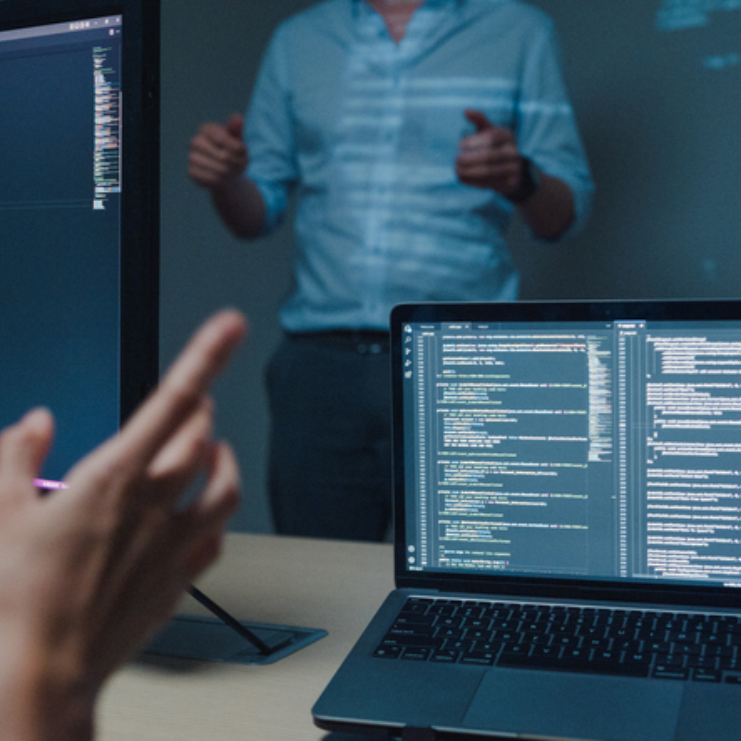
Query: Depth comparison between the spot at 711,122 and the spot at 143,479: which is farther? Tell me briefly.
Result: The spot at 711,122.
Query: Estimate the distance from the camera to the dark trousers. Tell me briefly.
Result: It's 10.1 feet away.
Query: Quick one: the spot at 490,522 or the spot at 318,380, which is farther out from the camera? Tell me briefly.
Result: The spot at 318,380 sits farther back.
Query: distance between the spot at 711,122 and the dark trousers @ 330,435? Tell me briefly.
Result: I get 3.2 feet.
